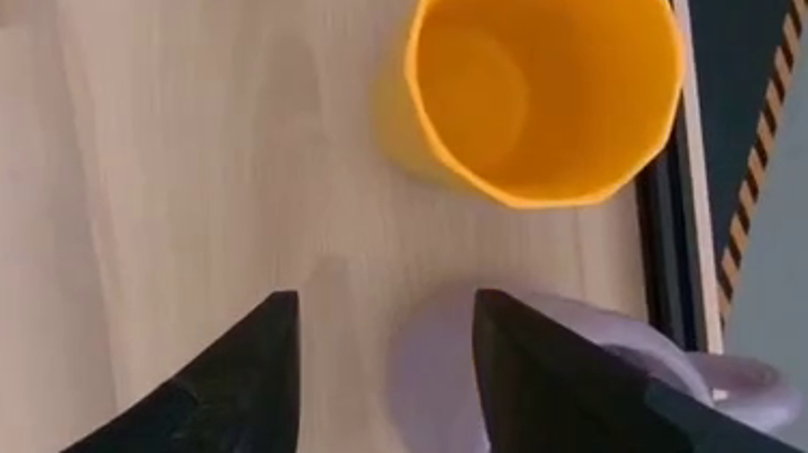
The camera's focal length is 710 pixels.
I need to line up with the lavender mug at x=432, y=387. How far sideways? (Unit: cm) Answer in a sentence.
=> Taken left-right from the claw, the lavender mug at x=432, y=387 is located 2.7 centimetres to the right.
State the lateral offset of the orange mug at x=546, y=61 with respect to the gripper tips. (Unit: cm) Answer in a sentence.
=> Laterally, the orange mug at x=546, y=61 lies away from the gripper tips by 7.6 centimetres to the right.
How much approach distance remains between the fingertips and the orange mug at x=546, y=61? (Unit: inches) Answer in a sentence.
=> Measured along the approach axis, the fingertips are short of the orange mug at x=546, y=61 by 7.3 inches.
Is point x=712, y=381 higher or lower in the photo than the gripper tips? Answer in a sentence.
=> Point x=712, y=381 is lower in the photo.
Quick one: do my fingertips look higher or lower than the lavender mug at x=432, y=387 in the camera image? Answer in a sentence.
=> In the camera image, the fingertips appear higher than the lavender mug at x=432, y=387.
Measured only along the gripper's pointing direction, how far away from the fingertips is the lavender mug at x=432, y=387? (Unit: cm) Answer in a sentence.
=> For the fingertips to be even with the lavender mug at x=432, y=387, the arm must advance 11.9 centimetres.
